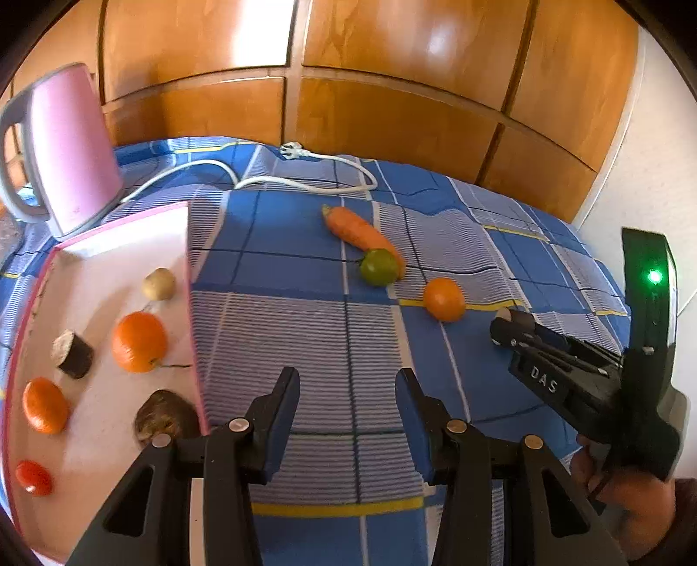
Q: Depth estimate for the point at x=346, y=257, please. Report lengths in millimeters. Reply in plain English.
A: Relative to the camera, the point at x=346, y=257 sits at a depth of 252 millimeters.
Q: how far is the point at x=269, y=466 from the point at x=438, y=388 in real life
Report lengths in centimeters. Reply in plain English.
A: The point at x=438, y=388 and the point at x=269, y=466 sit about 13.8 centimeters from each other.
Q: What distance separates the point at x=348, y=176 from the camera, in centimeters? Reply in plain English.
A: The distance between the lens and the point at x=348, y=176 is 35.3 centimeters.
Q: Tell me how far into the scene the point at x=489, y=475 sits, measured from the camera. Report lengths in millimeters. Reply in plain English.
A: From where the picture was taken, the point at x=489, y=475 is about 52 millimeters away.
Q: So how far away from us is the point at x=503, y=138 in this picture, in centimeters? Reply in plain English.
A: The point at x=503, y=138 is at a depth of 38.5 centimeters.
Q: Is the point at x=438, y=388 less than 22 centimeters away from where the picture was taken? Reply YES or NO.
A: YES
